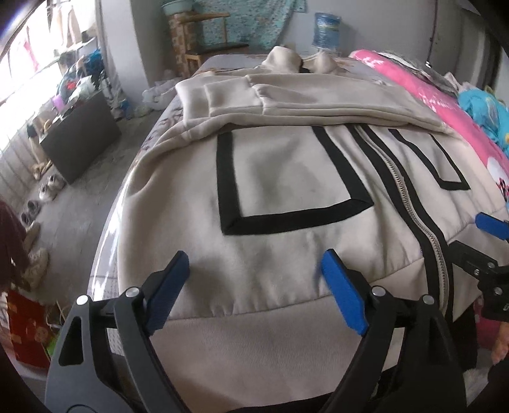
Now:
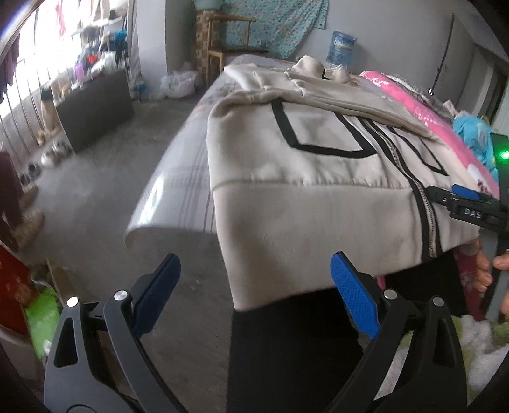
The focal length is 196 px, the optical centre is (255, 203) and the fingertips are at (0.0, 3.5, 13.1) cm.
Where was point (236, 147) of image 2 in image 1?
[148, 252]
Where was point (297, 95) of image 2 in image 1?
[255, 113]
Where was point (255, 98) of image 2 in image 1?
[193, 136]
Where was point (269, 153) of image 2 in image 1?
[194, 248]
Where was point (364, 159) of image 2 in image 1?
[350, 220]
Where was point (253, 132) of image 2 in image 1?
[180, 205]
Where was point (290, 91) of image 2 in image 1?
[244, 110]
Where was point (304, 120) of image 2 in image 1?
[257, 161]
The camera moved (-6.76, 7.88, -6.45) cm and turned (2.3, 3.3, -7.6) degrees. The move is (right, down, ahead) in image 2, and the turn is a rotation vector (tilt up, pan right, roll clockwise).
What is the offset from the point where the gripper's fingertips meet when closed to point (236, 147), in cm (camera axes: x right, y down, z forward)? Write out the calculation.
Same point in image 1: (148, 252)
Lens distortion: too large to triangulate
Depth by eye ≈ 17.7 cm
Right of the camera ≈ -1.8 cm
Down from the camera ≈ -5.2 cm
Offset = (right, down, depth) - fingertips = (-1.8, -5.2, 17.7) - (0.0, 3.5, 13.1) = (-1.8, -8.7, 4.6) cm
Between the fingers? no
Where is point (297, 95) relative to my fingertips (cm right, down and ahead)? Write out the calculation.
Same point in image 1: (255, 113)
Lens distortion: too large to triangulate
Depth by eye ≈ 27.7 cm
Right of the camera ≈ 6.8 cm
Down from the camera ≈ -17.5 cm
Offset = (right, down, depth) - fingertips = (6.8, -17.5, 27.7) - (0.0, 3.5, 13.1) = (6.8, -21.0, 14.6) cm
Between the fingers? no
